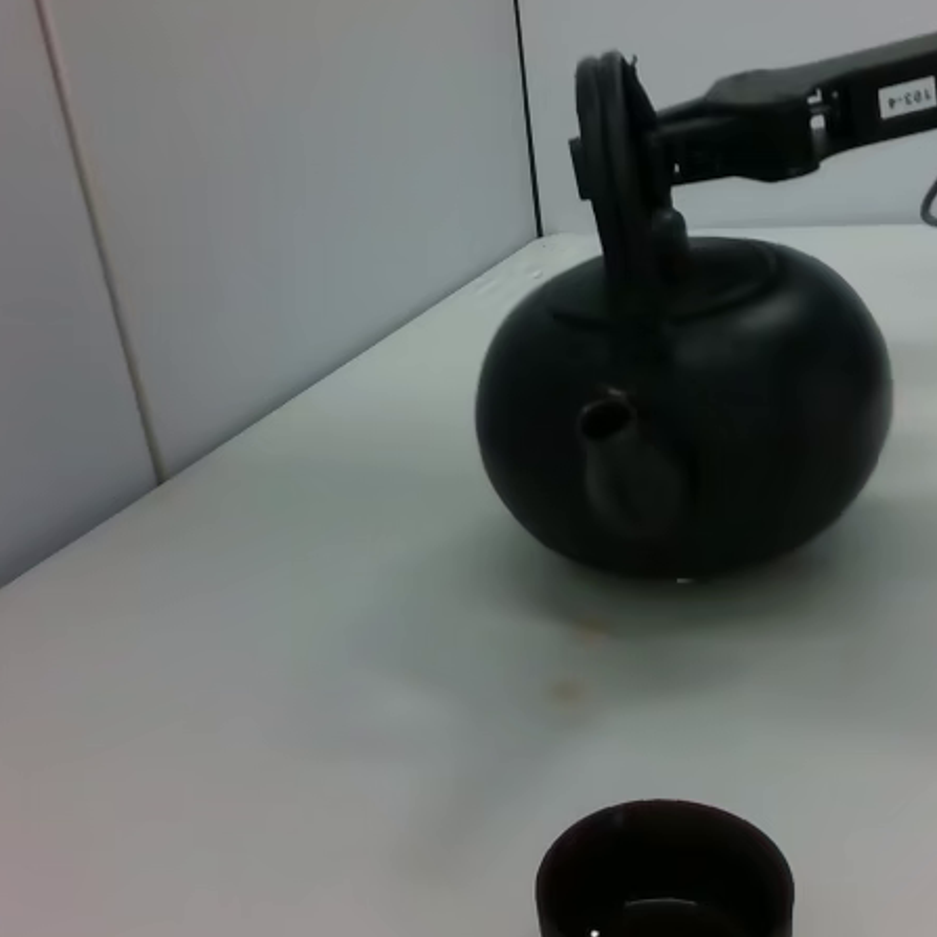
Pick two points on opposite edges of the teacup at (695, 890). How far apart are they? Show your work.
Physical span ≈ 5.1 cm
Edge pixels: (535, 890), (793, 890)
Apparent span = 793 − 535 = 258 px
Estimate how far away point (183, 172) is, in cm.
55.6
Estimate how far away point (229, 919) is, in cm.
30.5
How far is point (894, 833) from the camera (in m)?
0.299
